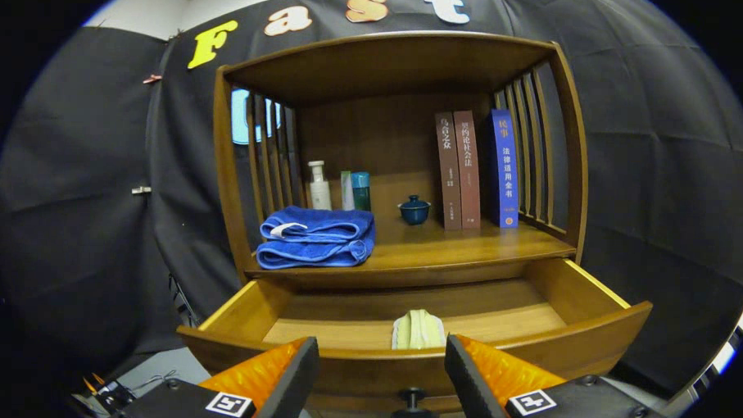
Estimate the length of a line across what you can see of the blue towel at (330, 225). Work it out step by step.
Physical size ≈ 17.3 cm
Edges: (262, 223), (370, 227)
Size in pixels = √((370 - 262)² + (227 - 223)²) = 108 px
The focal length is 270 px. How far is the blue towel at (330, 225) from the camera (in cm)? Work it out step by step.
Distance = focal length × physical size / size in pixels = 270 × 17.3 / 108 = 43.2 cm
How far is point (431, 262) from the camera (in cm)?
37.2
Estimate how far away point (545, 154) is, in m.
0.404
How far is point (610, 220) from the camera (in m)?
0.681
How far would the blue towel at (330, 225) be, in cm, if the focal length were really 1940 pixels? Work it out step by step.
Distance = focal length × physical size / size in pixels = 1940 × 17.3 / 108 = 310.8 cm
